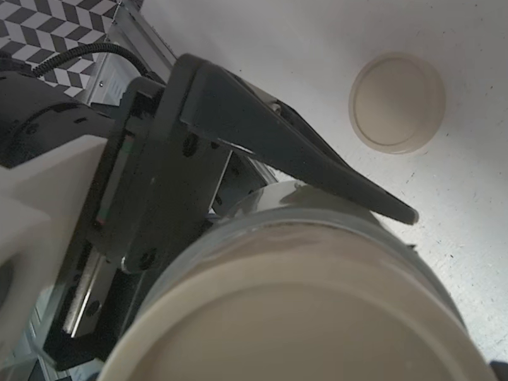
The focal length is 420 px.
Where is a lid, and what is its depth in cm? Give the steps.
Pixel: (395, 106)
Endpoints: (396, 53), (396, 153)
Size in the image = 153 - 53 = 100 px
Actual size ~ 8.0 cm
Depth = focal length * actual size / size in the image = 420 * 8.0 / 100 = 33.6 cm
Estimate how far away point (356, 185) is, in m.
0.134
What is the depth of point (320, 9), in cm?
41.6
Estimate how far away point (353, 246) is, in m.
0.077
